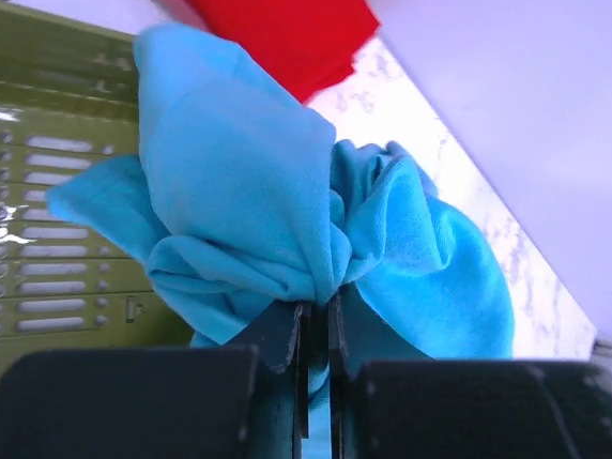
The point at <136, 233> is further than the point at <188, 268> by how much?
Answer:
22 mm
Depth-wise, the point at <70, 41> or the point at <161, 98>: which comes first?
Answer:
The point at <161, 98>
the depth at the point at <501, 391>?
Answer:
31 mm
What margin of depth does the point at <65, 64> have over the point at <322, 271>?
Answer:
193 mm
Find the distance between the point at <322, 271> and the point at <70, 41>.
Answer:
260 mm
